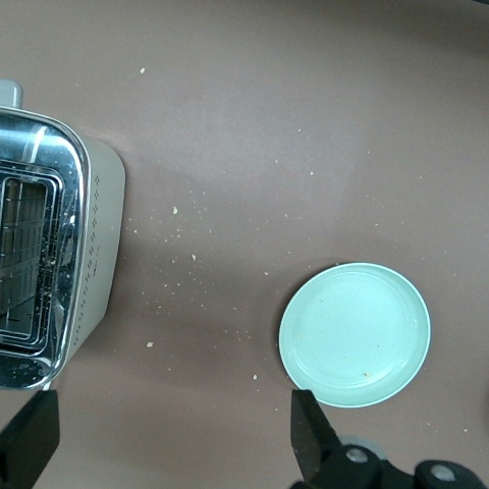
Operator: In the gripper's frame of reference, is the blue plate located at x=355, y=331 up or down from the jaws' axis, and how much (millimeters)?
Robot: The TCP, moving up or down in the gripper frame to center on the blue plate located at x=355, y=331, needs to go 81 millimetres down.
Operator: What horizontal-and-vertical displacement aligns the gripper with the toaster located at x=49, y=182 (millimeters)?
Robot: To point right at the toaster, I need to shift 116 millimetres left and 103 millimetres up.
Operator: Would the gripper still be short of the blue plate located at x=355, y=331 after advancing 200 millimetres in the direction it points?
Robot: yes
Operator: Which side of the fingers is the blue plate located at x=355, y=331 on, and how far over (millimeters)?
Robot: The lateral offset of the blue plate located at x=355, y=331 from the gripper fingertips is 217 millimetres right.
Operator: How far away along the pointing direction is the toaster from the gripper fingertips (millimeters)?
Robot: The axial distance from the jaws to the toaster is 174 millimetres.
